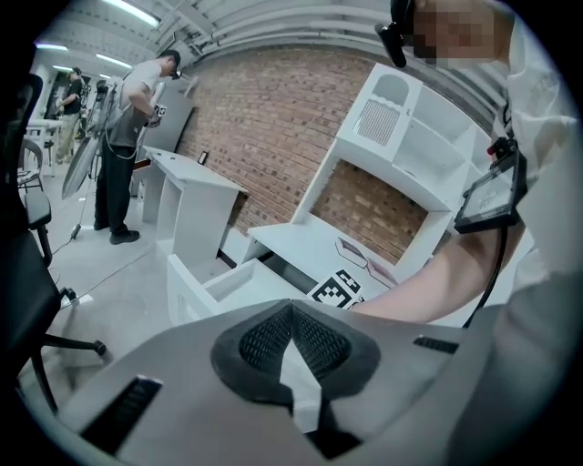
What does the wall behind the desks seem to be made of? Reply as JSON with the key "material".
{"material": "brick"}
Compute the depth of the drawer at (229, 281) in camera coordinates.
0.392 m
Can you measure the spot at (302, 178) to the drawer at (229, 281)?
0.887 m
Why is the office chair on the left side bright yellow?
The office chair on the left is not yellow; it is black.
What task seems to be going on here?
Handling items at a white desk
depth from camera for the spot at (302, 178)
1.010 m
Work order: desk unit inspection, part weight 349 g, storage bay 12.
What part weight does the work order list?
The work order lists a part weight of 349 g.
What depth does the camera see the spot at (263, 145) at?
1.075 m
